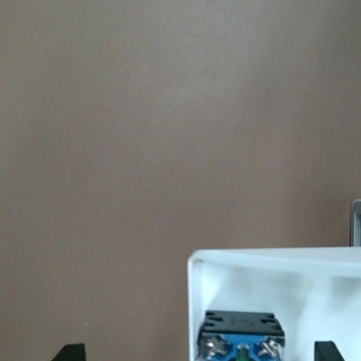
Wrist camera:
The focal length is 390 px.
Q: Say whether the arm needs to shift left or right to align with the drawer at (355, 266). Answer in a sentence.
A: Measured against the claw, the drawer at (355, 266) lies right.
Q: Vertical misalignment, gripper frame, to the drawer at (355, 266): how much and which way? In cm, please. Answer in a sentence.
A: In the tool frame, the up-or-down offset from the tool line to the drawer at (355, 266) is 3.9 centimeters up.
